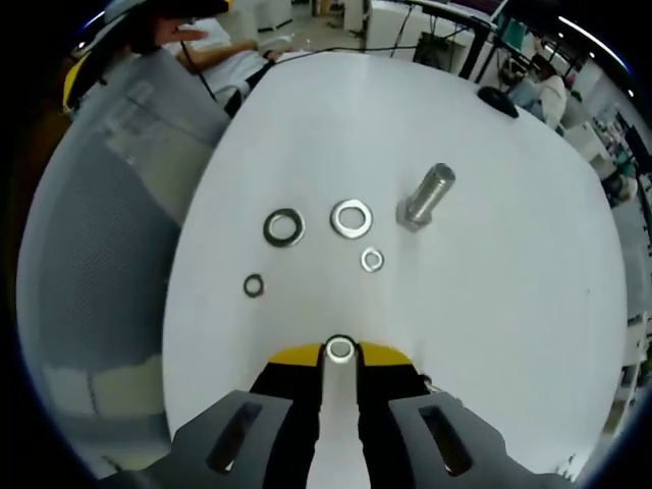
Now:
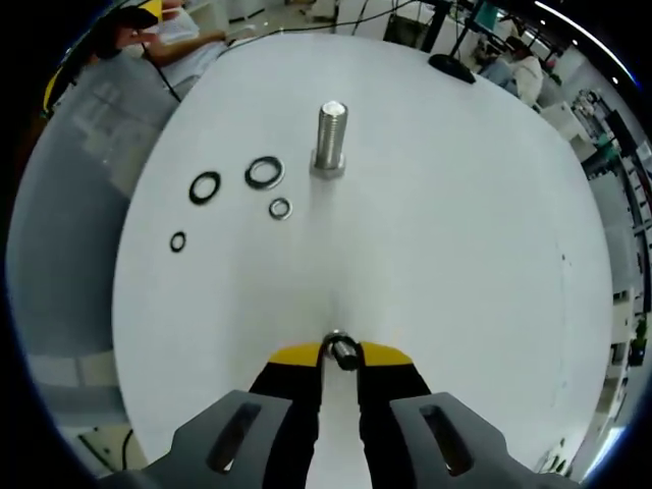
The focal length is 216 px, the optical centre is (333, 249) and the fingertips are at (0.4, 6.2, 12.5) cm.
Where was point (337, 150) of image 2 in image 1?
[431, 207]
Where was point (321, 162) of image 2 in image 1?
[410, 215]
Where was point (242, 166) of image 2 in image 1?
[324, 209]
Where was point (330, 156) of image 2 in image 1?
[421, 211]
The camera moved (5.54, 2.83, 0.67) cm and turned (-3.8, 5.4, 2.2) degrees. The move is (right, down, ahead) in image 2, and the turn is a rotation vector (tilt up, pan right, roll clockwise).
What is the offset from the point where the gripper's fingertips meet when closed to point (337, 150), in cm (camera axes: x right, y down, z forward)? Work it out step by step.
In image 1: (431, 207)
Lens distortion: too large to triangulate
Depth by eye ≈ 15.0 cm
Right of the camera ≈ 0.3 cm
Down from the camera ≈ -7.4 cm
From the fingertips = (right, down, depth) - fingertips = (0.3, -7.4, 15.0) - (0.4, 6.2, 12.5) = (-0.1, -13.6, 2.5) cm
Would closing now pinch that exact spot? no
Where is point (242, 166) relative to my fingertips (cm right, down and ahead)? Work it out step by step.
In image 1: (324, 209)
Lens distortion: too large to triangulate
Depth by eye ≈ 17.4 cm
Right of the camera ≈ -8.3 cm
Down from the camera ≈ -7.5 cm
From the fingertips = (right, down, depth) - fingertips = (-8.3, -7.5, 17.4) - (0.4, 6.2, 12.5) = (-8.7, -13.7, 4.9) cm
Would closing now pinch that exact spot? no
